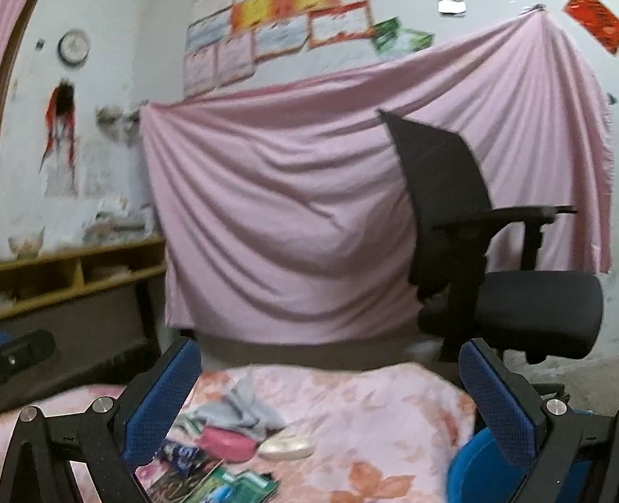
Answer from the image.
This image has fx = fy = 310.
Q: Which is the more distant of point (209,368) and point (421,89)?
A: Point (209,368).
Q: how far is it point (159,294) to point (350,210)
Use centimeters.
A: 105.4 centimetres.
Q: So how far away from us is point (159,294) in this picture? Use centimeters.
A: 144.5 centimetres.
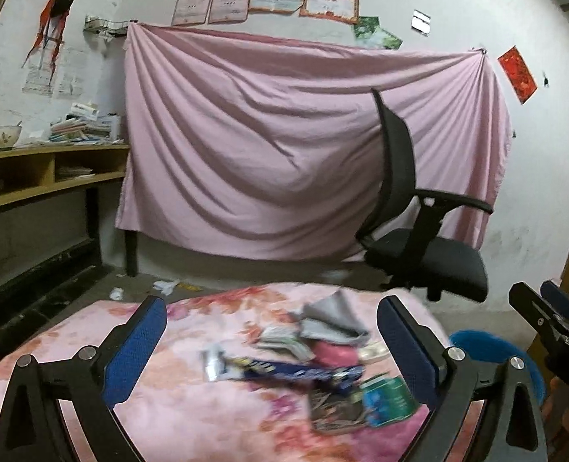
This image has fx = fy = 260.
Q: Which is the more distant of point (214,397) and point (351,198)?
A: Point (351,198).
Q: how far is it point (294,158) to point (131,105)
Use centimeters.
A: 78.3 centimetres.
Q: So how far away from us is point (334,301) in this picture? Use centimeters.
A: 32.4 centimetres.
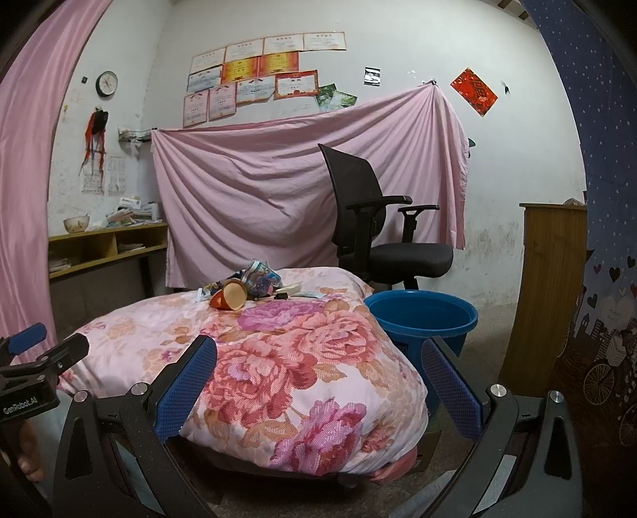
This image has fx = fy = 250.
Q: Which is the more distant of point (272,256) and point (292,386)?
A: Point (272,256).
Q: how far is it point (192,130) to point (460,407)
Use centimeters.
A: 168.5 centimetres.
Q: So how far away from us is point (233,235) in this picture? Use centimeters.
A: 133.9 centimetres.
